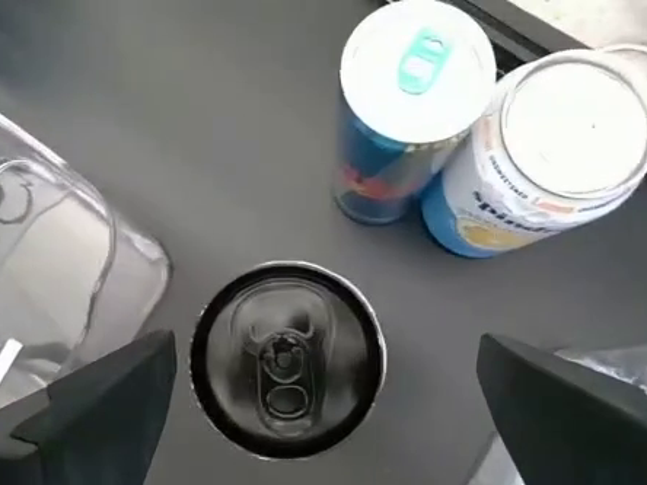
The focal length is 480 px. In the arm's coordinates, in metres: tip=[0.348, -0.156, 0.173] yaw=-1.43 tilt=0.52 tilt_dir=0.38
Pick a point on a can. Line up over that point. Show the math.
Can: at (417, 58)
Where the gripper would land: (334, 343)
Error right in the picture ≈ 0.029 m
Error up in the picture ≈ 0.096 m
Picture right, in the arm's axes = (cos(yaw), sin(yaw)) = (cos(-1.43), sin(-1.43)) = (0.140, -0.990)
Picture up, in the arm's axes = (-sin(yaw), cos(yaw)) = (0.990, 0.140)
Move = error right * picture right + error up * picture up = 0.029 * (0.140, -0.990) + 0.096 * (0.990, 0.140) = (0.099, -0.015) m
Goal = tip + move = (0.348, -0.156) + (0.099, -0.015) = (0.447, -0.171) m
Distance to move = sqrt(0.099^2 + (-0.015)^2) = 0.100 m
Lined up already (within 0.02 m)? 0.100 >= 0.02, so no
